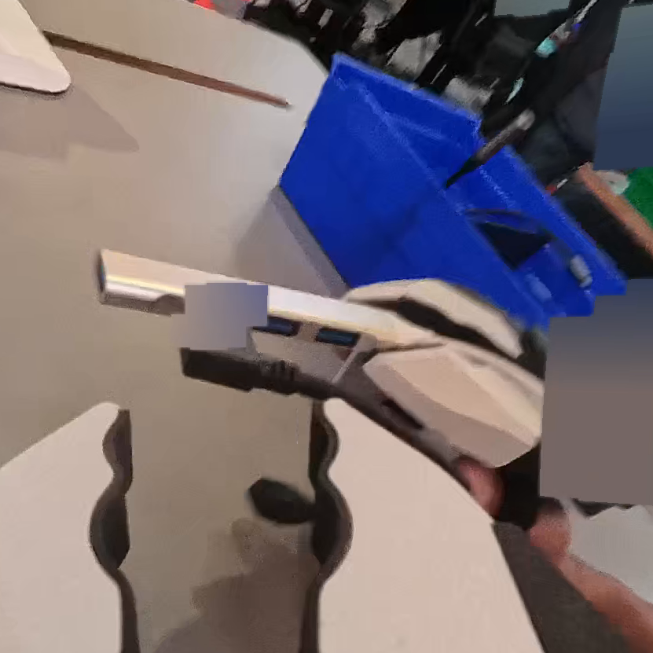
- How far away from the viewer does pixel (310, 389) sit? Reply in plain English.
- Looking through the camera, pixel (310, 389) is about 0.159 m away.
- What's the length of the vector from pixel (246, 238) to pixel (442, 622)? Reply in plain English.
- Measured point to point, pixel (246, 238) and pixel (442, 622) are 0.429 m apart.
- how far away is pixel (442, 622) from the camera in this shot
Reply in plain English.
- Pixel (442, 622) is at a depth of 0.074 m.
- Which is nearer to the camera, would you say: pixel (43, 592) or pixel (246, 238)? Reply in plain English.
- The nearer to the camera, of pixel (43, 592) and pixel (246, 238), is pixel (43, 592).
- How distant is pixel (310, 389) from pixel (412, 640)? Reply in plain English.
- The straight-line distance between pixel (412, 640) and pixel (310, 389) is 0.091 m.
